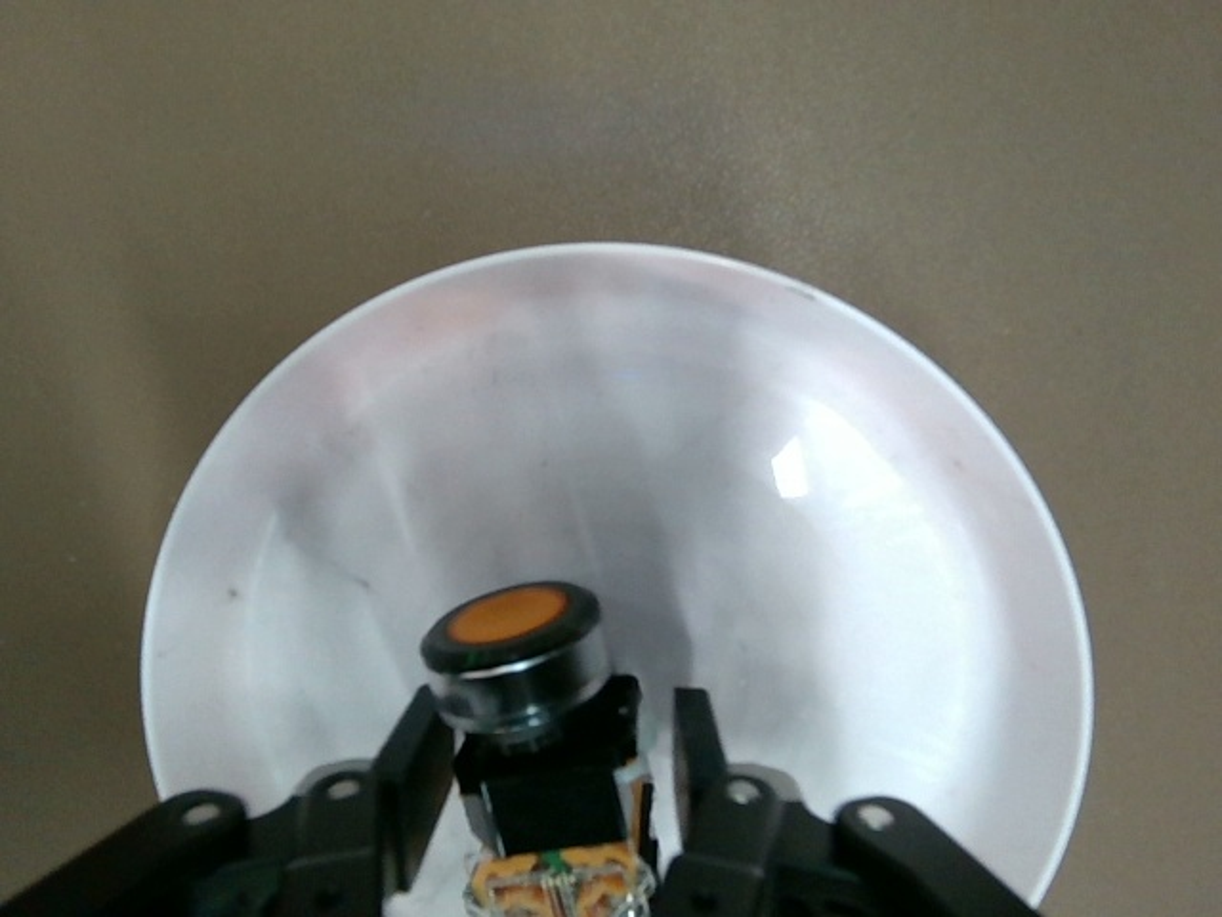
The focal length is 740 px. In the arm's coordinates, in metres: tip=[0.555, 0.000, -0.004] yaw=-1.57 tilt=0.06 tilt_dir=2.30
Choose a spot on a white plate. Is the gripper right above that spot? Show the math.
White plate: at (673, 430)
Spot straight below the gripper: (567, 730)
Offset right in the image ≈ 0.023 m
Offset up in the image ≈ 0.068 m
Image right, in the arm's axes = (cos(yaw), sin(yaw)) = (cos(-1.57), sin(-1.57)) = (0.001, -1.000)
Image up, in the arm's axes = (-sin(yaw), cos(yaw)) = (1.000, 0.001)
Move = offset right × image right + offset up × image up = 0.023 × (0.001, -1.000) + 0.068 × (1.000, 0.001) = (0.068, -0.023) m
New position = tip + move = (0.555, 0.000) + (0.068, -0.023) = (0.623, -0.023) m
Distance to move = √(0.068² + (-0.023)²) = 0.072 m
Lined up (within 0.02 m)? 0.072 ≥ 0.02, so no
